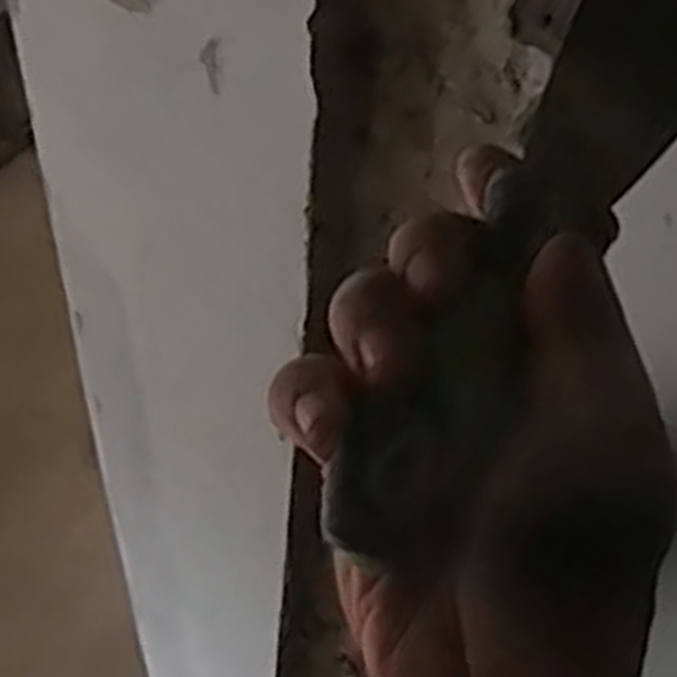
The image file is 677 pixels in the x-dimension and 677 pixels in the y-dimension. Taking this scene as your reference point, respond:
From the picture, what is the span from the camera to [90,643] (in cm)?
239.9

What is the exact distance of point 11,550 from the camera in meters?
2.476

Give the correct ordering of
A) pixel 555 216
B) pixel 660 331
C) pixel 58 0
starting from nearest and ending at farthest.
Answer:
1. pixel 555 216
2. pixel 660 331
3. pixel 58 0

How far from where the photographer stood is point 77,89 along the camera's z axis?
0.594m

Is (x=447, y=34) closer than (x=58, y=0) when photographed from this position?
Yes

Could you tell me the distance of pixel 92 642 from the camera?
2.401 meters

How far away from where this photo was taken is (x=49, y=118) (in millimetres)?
602

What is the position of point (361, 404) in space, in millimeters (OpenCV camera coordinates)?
(5, 15, 247)

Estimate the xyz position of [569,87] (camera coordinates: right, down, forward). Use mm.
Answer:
(62, -66, 301)

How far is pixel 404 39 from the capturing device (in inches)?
17.47

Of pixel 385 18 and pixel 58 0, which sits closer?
pixel 385 18

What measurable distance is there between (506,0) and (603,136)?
117mm

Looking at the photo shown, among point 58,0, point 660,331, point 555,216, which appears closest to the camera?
point 555,216

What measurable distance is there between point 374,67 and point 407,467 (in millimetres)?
257

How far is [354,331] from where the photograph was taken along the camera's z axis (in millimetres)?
254

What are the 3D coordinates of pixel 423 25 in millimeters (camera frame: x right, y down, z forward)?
(32, -119, 432)

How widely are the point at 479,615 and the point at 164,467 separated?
606mm

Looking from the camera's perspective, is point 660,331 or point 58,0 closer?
point 660,331

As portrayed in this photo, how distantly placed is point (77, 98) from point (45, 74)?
0.083 feet

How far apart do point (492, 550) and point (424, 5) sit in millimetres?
247

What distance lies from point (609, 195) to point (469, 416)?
7.7cm

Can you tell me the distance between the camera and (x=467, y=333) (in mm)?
255

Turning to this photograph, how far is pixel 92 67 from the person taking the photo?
1.930 ft
